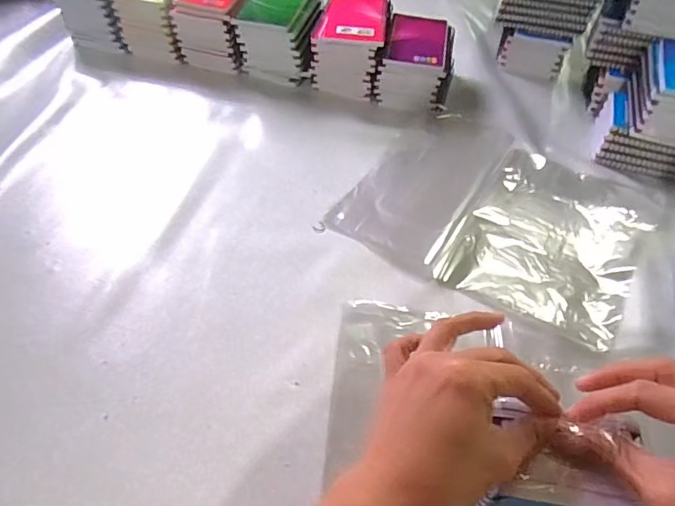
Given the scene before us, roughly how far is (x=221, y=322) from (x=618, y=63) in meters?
0.619

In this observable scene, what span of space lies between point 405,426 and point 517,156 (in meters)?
0.492

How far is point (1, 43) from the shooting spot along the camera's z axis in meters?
0.713

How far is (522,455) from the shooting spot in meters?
0.235

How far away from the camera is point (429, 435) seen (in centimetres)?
22.5

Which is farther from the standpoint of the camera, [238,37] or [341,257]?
[238,37]

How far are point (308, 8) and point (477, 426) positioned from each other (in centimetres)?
64.0

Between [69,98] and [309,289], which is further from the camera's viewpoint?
[69,98]

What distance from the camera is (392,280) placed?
19.64 inches

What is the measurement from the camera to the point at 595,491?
252mm

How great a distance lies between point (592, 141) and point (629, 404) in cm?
51.9

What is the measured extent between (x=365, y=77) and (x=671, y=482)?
1.936 ft

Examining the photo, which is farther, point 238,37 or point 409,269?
point 238,37

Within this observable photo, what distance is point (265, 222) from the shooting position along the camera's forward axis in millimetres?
547

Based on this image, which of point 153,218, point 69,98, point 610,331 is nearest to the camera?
point 610,331

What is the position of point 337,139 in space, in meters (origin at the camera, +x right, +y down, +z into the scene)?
(-0.002, -0.150, 0.657)

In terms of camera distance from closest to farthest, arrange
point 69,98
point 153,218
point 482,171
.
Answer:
point 153,218, point 482,171, point 69,98

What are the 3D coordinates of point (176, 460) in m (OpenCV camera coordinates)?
(-0.130, 0.168, 0.361)

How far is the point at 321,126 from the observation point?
0.677m

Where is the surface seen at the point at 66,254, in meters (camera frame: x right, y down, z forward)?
(-0.287, 0.003, 0.488)

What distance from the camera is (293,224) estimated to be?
54.7cm

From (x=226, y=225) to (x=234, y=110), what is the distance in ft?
0.737

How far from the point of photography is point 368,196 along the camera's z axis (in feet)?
1.916
